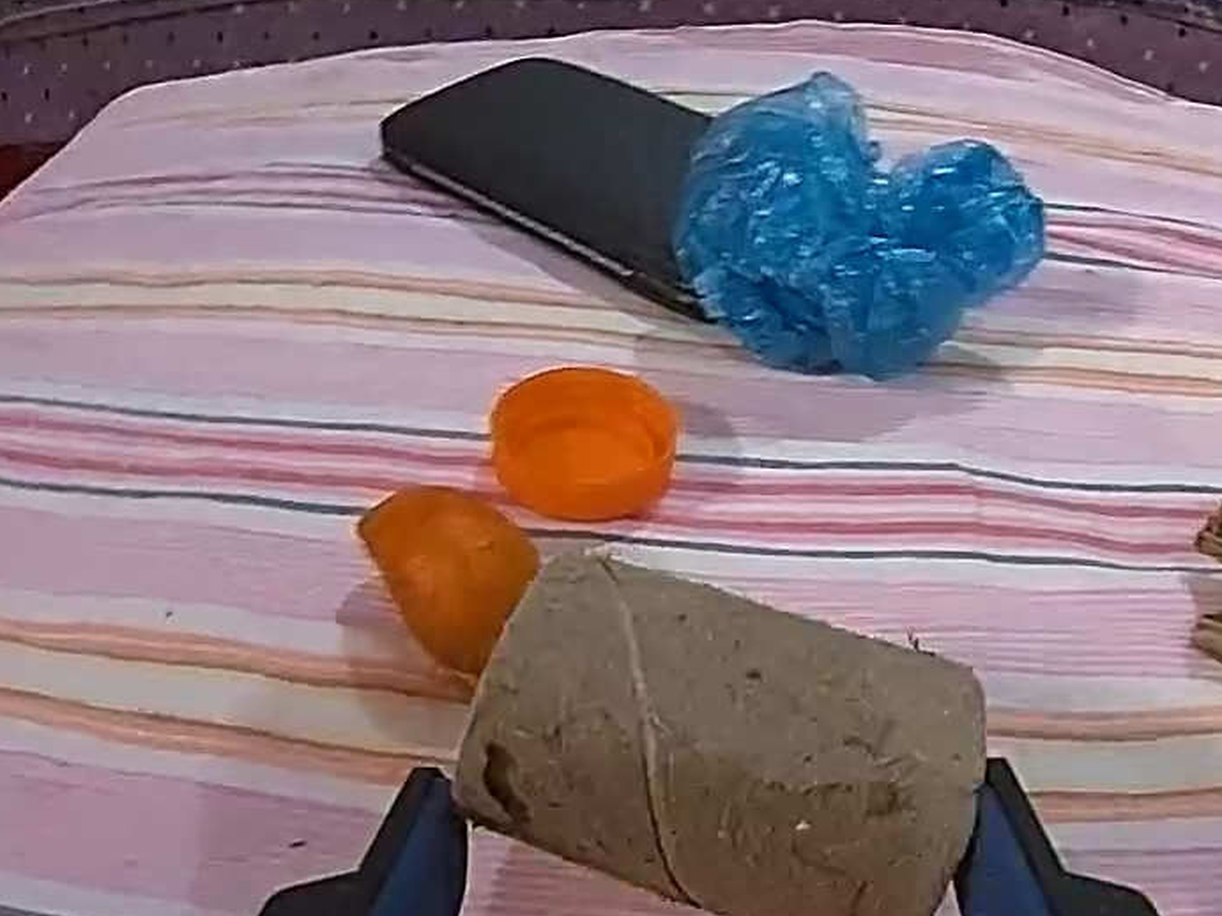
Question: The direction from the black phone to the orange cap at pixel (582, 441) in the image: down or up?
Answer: down

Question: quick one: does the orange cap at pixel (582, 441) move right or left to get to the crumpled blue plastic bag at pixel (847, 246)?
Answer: right

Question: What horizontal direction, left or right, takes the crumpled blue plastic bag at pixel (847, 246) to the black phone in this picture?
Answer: left

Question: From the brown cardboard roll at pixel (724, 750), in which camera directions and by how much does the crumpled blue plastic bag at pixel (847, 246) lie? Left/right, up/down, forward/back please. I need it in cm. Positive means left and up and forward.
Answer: [-3.1, +8.7, +13.6]

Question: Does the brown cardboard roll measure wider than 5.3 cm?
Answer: No.

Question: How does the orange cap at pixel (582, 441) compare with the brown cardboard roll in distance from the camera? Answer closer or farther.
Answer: farther

